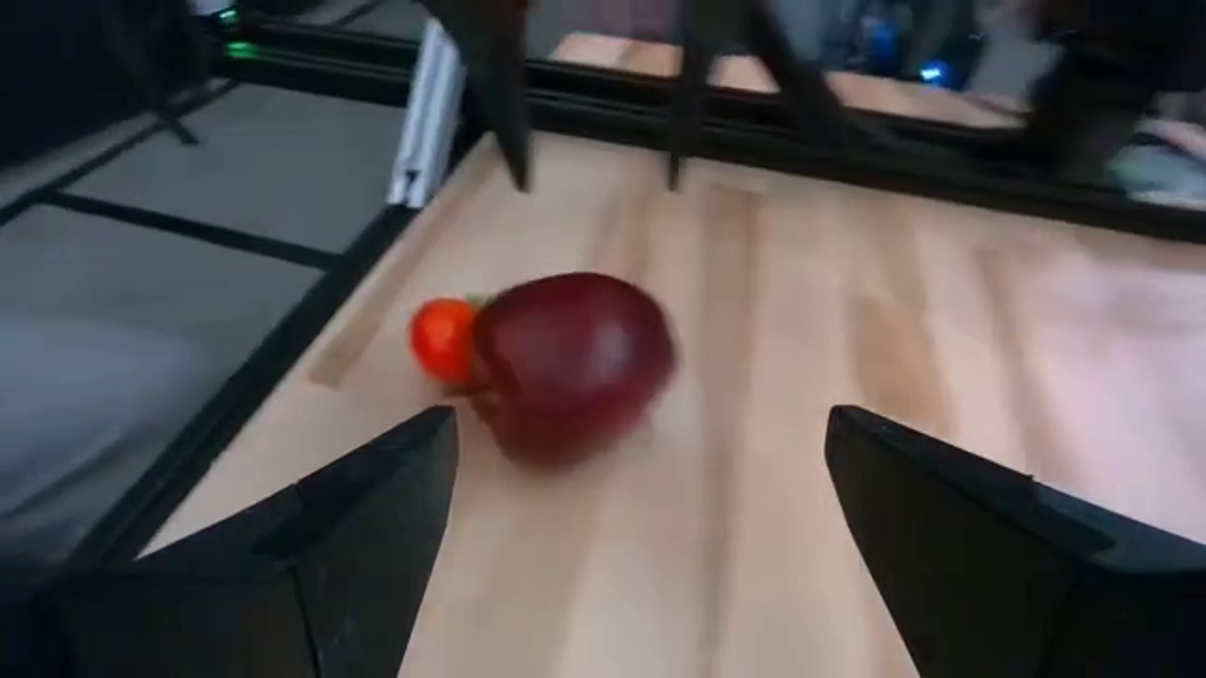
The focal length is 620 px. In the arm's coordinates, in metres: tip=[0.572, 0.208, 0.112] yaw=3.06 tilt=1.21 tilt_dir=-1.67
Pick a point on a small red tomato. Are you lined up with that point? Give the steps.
Small red tomato: pixel (441, 322)
Where the gripper would land, going straight down: (618, 674)
Error right in the image ≈ -0.068 m
Error up in the image ≈ 0.112 m
Image right, in the arm's axes = (cos(yaw), sin(yaw)) = (cos(3.06), sin(3.06)) = (-0.997, 0.082)
Image up, in the arm's axes = (-sin(yaw), cos(yaw)) = (-0.082, -0.997)
Move = error right × image right + error up × image up = -0.068 × (-0.997, 0.082) + 0.112 × (-0.082, -0.997) = (0.059, -0.117) m
Goal = tip + move = (0.572, 0.208) + (0.059, -0.117) = (0.631, 0.091) m
Length of the move = √(0.059² + (-0.117)²) = 0.131 m
Lined up (within 0.02 m)? 0.131 ≥ 0.02, so no
